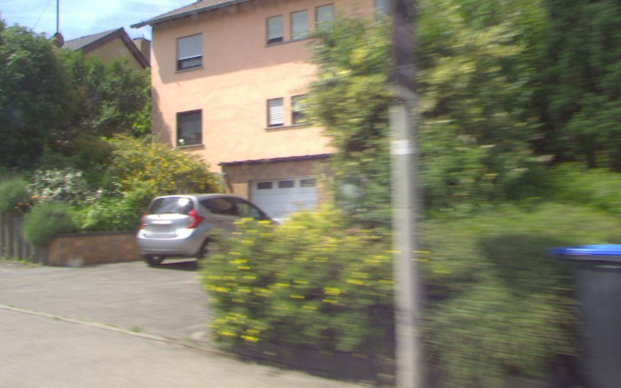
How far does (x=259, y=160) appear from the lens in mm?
17456

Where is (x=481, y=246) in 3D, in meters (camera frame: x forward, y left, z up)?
(3.97, -1.36, -0.40)

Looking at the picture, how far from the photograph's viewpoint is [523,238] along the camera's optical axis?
4.02m

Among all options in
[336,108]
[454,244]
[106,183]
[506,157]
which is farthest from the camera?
[106,183]

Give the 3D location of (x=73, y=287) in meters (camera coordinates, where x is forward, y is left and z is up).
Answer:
(7.68, 3.54, -1.35)

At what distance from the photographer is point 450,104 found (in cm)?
547

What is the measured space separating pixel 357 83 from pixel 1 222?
9.33 meters

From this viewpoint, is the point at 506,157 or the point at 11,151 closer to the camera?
the point at 506,157

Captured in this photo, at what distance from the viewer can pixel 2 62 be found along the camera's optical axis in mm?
12682

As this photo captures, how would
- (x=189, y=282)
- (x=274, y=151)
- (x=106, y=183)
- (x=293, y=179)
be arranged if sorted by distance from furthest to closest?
(x=274, y=151) > (x=293, y=179) > (x=106, y=183) > (x=189, y=282)

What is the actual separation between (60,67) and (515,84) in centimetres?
1222

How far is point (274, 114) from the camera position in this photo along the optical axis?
56.9ft

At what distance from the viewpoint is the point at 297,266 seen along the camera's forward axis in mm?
4369

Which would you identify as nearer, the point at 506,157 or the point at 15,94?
the point at 506,157

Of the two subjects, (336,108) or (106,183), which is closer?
(336,108)

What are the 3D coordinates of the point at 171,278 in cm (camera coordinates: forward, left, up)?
(882, 239, -141)

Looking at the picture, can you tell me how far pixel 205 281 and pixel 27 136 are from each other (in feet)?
25.5

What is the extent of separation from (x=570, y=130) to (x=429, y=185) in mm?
2352

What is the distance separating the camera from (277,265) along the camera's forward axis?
412cm

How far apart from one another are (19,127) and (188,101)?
698 cm

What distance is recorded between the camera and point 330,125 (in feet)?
20.7

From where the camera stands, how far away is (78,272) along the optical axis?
9594 millimetres

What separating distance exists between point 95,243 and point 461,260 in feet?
31.1
